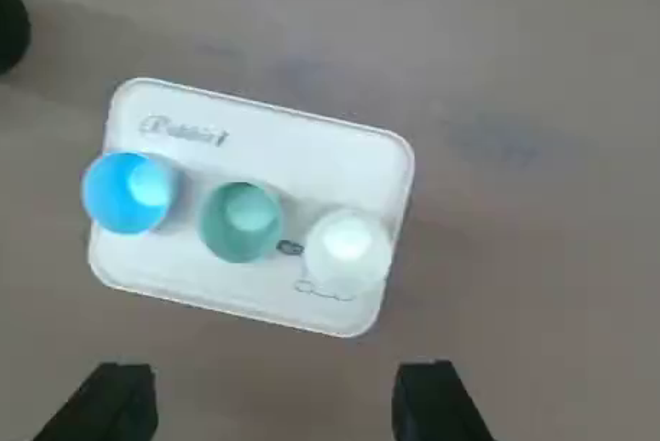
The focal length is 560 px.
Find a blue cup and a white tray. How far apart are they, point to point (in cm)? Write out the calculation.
Blue cup: pixel (130, 193), depth ≈ 56.2 cm
White tray: pixel (269, 143), depth ≈ 56.5 cm
Offset across the image ≈ 14.8 cm
Depth offset = 56.5 - 56.2 = 0.3 cm
Total distance = sqrt(offset across the image^2 + depth offset^2) = sqrt(14.8^2 + 0.3^2) = 14.8 cm
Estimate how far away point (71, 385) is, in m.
0.61
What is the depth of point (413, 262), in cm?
58.4
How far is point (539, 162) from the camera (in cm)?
56.4
